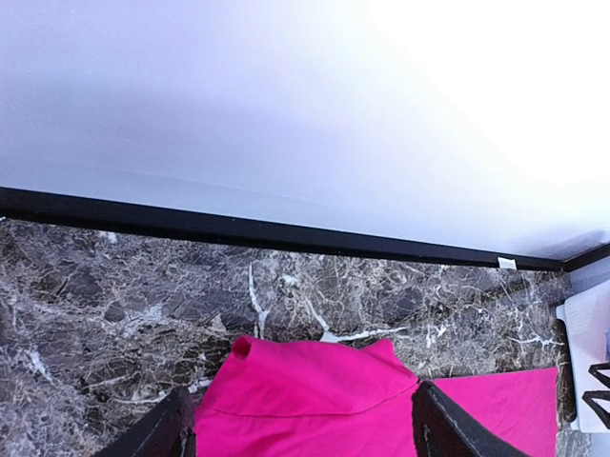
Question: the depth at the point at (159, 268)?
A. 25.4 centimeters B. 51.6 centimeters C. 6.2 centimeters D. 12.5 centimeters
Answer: A

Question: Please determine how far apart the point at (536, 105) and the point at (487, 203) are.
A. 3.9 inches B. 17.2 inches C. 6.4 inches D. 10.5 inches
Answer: C

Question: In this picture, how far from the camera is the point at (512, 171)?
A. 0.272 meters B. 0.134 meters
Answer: A

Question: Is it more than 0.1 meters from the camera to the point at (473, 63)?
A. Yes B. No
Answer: A

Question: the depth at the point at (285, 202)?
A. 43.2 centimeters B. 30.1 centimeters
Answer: B

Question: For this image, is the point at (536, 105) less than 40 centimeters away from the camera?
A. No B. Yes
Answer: B

